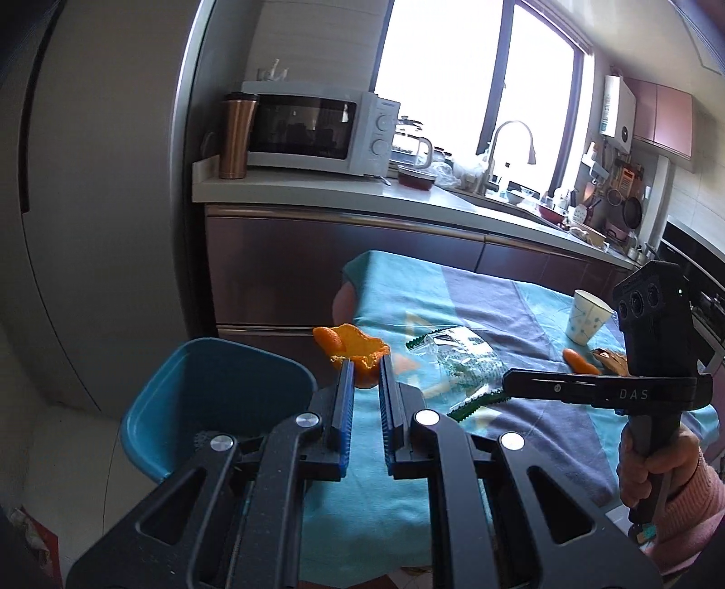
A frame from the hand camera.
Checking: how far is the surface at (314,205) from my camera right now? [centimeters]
57.6cm
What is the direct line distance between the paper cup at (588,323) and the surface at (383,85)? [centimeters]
124.7cm
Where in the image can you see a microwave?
(318,131)
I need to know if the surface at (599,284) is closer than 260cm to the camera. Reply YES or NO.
YES
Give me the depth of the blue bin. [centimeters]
33.3cm
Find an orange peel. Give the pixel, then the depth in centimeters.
(351,349), 13.9cm
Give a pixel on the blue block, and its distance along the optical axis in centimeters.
I can't answer that: there isn't a blue block in the photo.
